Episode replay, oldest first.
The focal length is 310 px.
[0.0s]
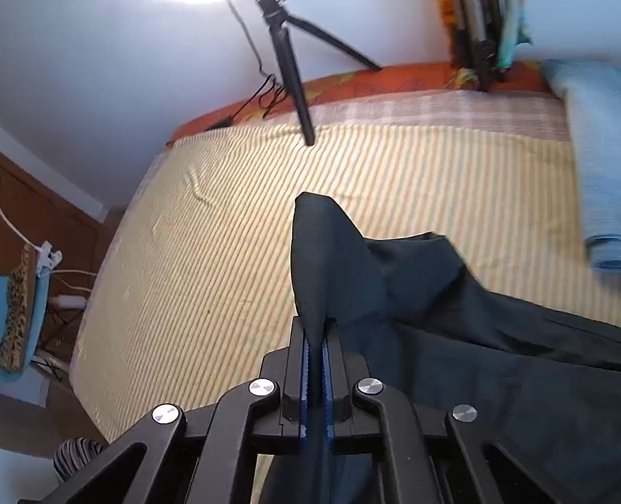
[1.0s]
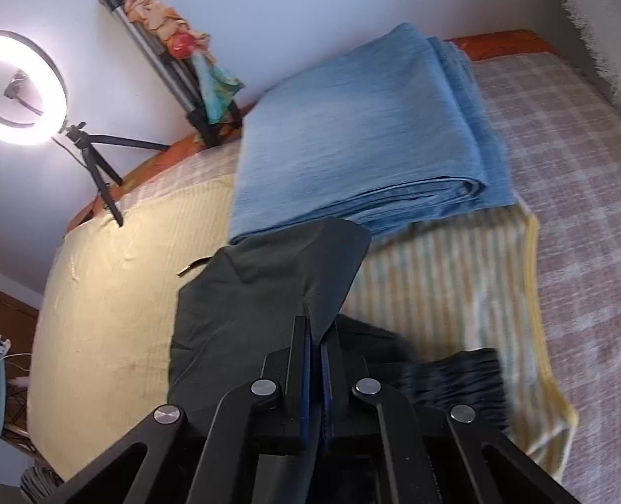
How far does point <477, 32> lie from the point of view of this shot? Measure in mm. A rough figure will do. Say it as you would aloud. Three hundred fifteen millimetres.
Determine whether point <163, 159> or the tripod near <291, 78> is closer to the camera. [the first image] The tripod near <291, 78>.
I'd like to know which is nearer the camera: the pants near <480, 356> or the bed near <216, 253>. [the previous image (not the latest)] The pants.
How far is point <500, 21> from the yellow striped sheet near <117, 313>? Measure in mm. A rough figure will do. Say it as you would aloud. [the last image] Six hundred ninety-two millimetres.
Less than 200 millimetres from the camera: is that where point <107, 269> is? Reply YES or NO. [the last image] NO.
